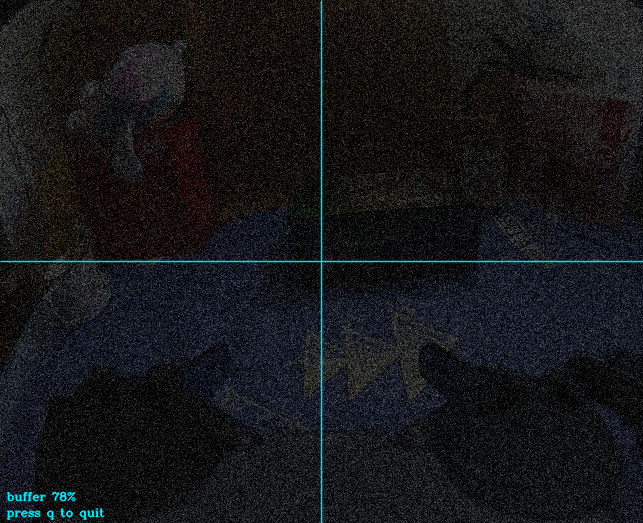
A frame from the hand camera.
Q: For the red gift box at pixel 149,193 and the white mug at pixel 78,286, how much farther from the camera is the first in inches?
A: Roughly 2.8 inches
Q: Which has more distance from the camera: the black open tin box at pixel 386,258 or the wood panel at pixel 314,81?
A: The wood panel
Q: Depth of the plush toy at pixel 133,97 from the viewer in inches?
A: Roughly 10.3 inches
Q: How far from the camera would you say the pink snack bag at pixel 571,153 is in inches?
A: Roughly 12.7 inches
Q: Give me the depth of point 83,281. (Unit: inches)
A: Roughly 11.7 inches
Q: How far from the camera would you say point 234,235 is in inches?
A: Roughly 17.1 inches
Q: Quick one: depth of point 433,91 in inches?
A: Roughly 15.7 inches
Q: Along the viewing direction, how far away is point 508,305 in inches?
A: Roughly 10.4 inches
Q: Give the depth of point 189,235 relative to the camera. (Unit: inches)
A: Roughly 16.1 inches
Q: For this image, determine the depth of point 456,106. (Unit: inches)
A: Roughly 16.3 inches
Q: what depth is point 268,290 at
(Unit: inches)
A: Roughly 12.9 inches
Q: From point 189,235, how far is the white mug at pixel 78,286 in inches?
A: Roughly 7.3 inches
